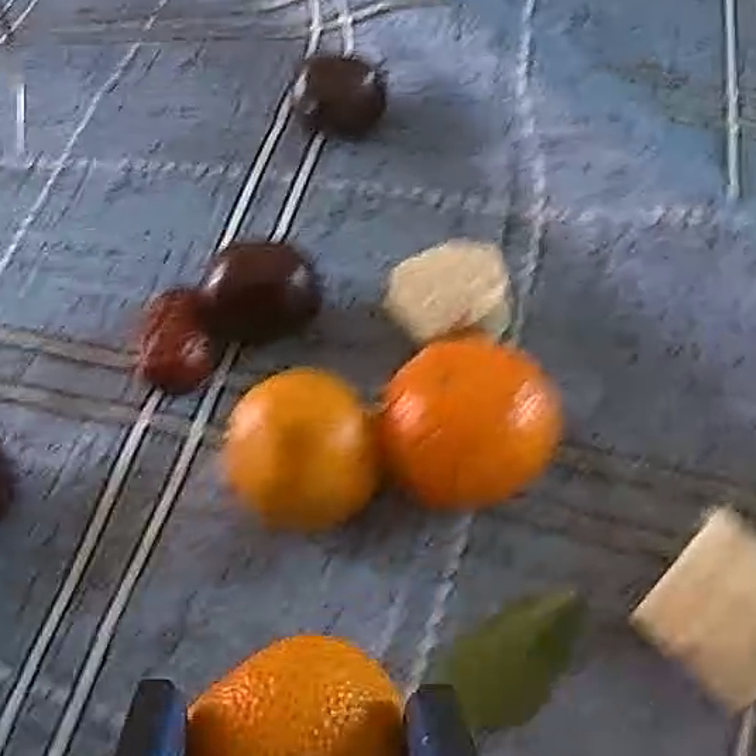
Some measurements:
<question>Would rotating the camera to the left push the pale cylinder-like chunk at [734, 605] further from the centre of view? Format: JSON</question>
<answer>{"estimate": "yes"}</answer>
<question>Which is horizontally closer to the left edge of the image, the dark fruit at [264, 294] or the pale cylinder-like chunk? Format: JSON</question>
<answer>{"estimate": "the dark fruit"}</answer>
